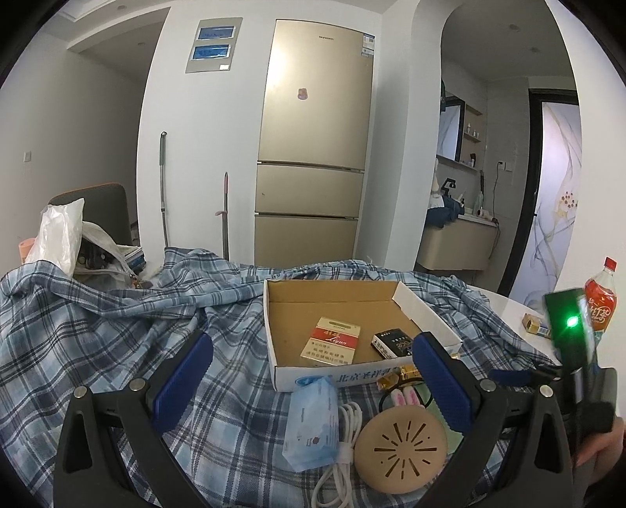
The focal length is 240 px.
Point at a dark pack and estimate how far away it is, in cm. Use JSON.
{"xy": [393, 342], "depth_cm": 28.2}
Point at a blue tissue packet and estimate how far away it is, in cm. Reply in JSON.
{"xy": [313, 424], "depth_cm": 15.7}
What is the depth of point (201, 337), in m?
0.092
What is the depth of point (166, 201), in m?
1.423
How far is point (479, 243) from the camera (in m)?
1.505
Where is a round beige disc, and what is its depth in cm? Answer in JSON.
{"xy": [401, 449], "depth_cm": 13.9}
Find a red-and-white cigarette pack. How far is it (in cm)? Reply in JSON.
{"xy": [331, 342], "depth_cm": 27.1}
